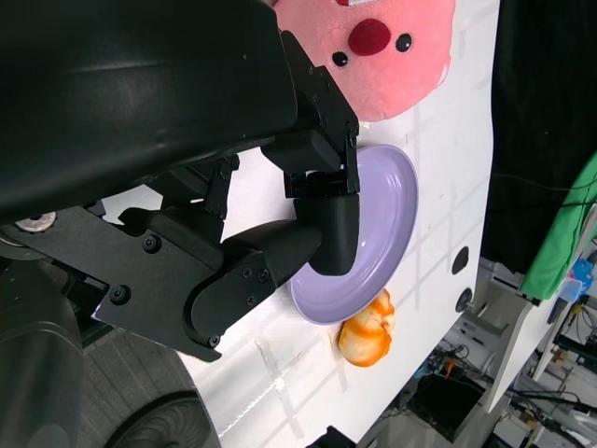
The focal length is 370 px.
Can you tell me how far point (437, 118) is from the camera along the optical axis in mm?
458

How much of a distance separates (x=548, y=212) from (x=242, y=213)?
877 mm

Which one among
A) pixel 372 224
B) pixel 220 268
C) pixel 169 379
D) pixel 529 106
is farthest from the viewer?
pixel 169 379

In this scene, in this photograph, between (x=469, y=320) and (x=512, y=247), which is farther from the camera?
(x=469, y=320)

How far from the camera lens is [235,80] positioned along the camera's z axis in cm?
7.5

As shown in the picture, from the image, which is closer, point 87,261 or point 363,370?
point 87,261

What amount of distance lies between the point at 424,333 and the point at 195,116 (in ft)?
2.468

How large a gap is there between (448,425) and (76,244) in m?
3.331

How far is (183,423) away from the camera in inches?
53.25

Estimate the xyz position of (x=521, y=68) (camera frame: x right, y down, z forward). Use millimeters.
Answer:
(470, -335, 788)

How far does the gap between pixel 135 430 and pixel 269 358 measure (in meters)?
1.086

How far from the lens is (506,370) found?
1.302 metres

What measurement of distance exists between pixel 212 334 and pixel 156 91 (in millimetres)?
65

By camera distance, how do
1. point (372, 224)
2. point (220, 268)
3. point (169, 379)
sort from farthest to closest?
point (169, 379)
point (372, 224)
point (220, 268)

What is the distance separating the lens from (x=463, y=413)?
9.321ft

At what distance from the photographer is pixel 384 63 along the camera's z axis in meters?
0.231

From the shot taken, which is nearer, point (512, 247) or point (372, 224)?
point (372, 224)

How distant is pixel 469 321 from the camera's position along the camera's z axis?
4.843ft

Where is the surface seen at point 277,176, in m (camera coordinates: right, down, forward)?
(-0.022, -0.040, 0.315)

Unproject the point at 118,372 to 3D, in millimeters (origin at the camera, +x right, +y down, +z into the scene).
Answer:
(-564, 453, 1115)

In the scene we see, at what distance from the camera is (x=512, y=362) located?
1322 millimetres

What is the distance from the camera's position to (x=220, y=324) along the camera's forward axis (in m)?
0.103

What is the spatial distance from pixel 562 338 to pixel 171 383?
293.2 centimetres
